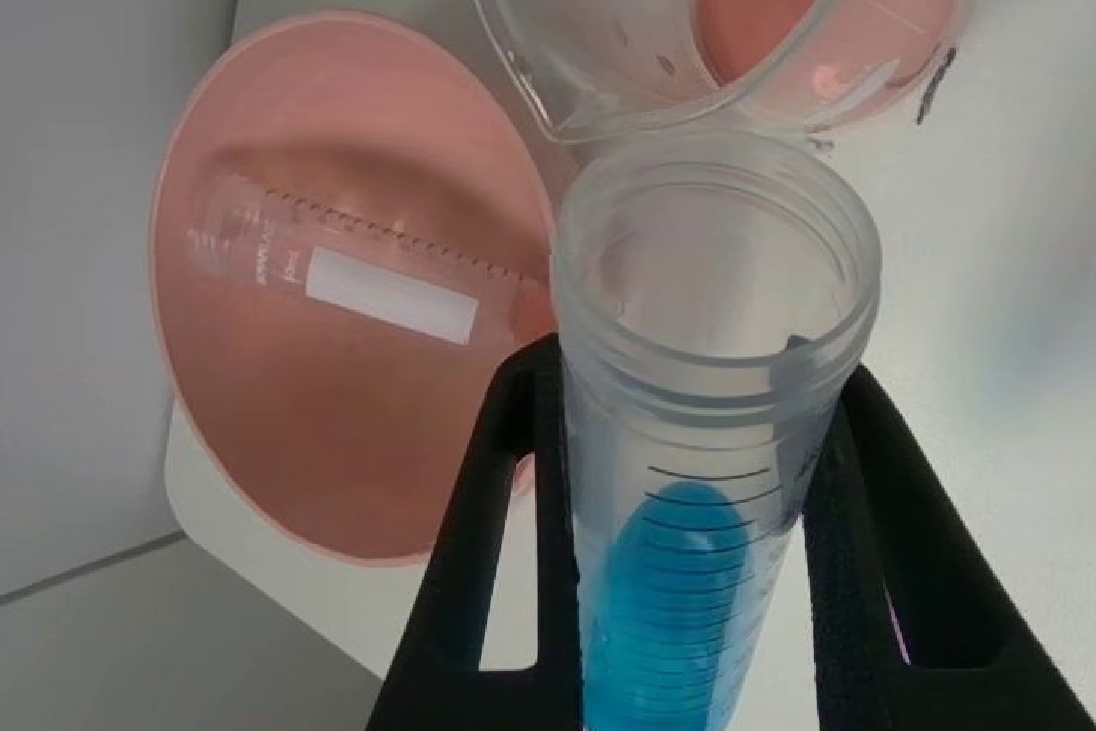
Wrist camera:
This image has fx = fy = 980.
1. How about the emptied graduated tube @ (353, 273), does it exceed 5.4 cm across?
no
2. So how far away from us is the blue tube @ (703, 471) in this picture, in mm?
105 mm
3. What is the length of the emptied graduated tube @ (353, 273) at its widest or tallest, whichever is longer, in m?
0.102 m
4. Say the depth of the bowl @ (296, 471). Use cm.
30.5 cm
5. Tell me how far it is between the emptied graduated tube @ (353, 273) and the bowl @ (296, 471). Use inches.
2.7 in
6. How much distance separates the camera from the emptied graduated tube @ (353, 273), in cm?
28.1 cm
